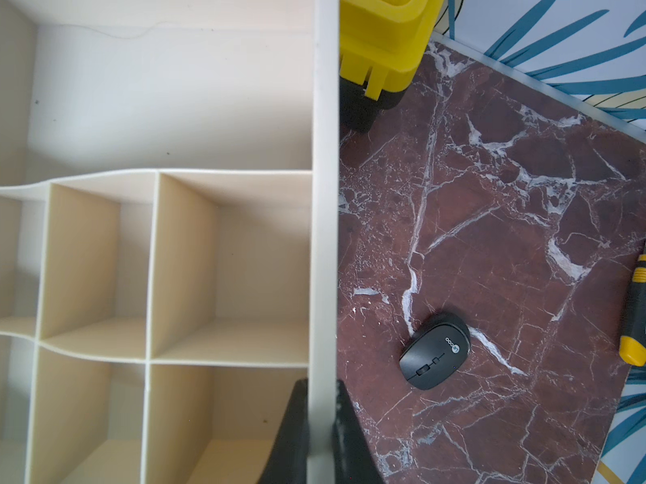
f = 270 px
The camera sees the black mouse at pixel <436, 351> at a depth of 33.8 centimetres.
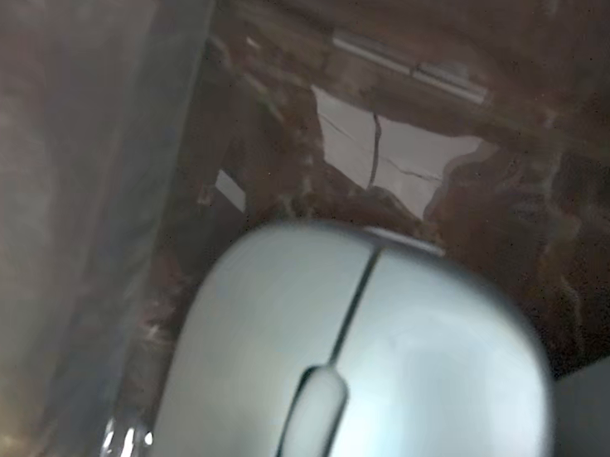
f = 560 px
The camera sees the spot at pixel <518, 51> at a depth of 9.0 centimetres.
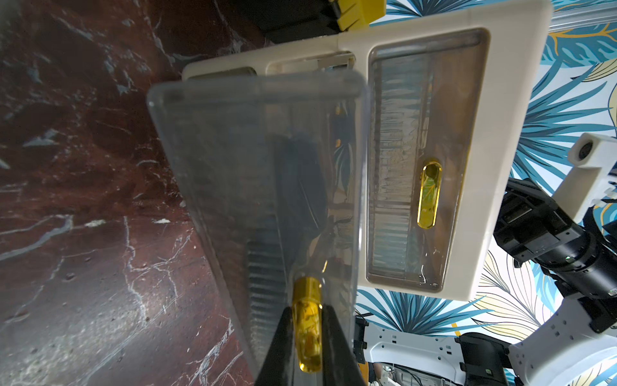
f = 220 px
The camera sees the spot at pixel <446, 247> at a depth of 16.1 centimetres.
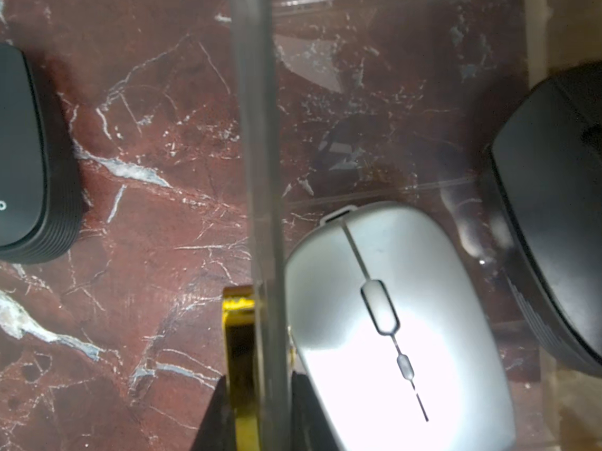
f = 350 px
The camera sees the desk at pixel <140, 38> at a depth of 14.8 centimetres.
